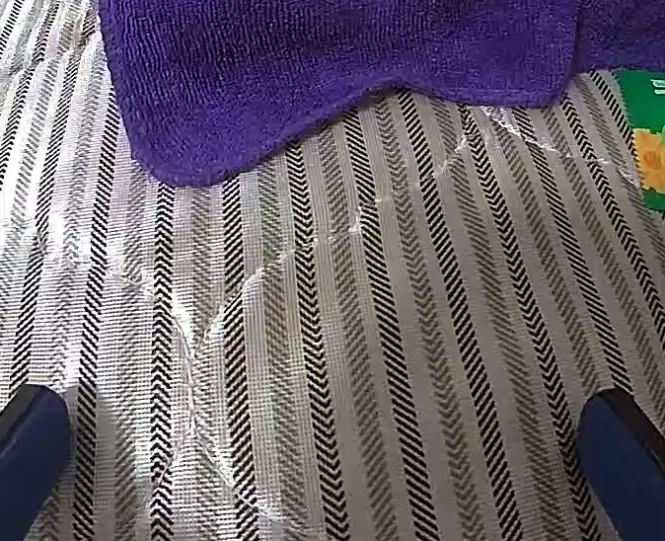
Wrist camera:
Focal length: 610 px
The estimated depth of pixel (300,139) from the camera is 15.1 centimeters.
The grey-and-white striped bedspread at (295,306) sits 12.7 centimeters from the camera.
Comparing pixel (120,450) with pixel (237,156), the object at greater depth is pixel (237,156).
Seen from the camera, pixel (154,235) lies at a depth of 13.4 centimeters.
